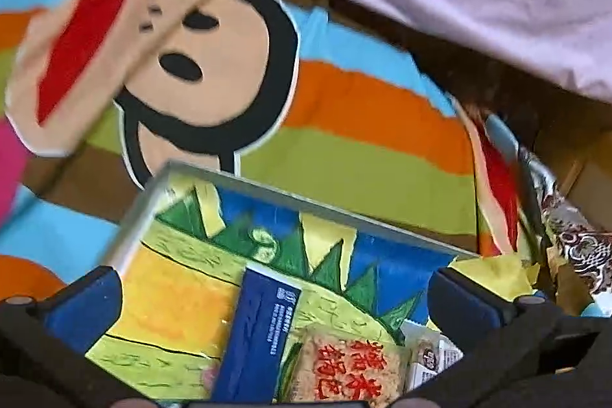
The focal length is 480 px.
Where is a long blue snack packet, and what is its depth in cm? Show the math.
Pixel: (266, 306)
Endpoints: (230, 332), (284, 347)
Size in pixels = sqrt((284 - 230)^2 + (347 - 332)^2) = 56 px
True size: about 3.7 cm
Depth = focal length * true size / size in pixels = 480 * 3.7 / 56 = 31.7 cm
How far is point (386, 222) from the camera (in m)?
0.450
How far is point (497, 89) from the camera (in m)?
0.818
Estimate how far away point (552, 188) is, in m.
0.561
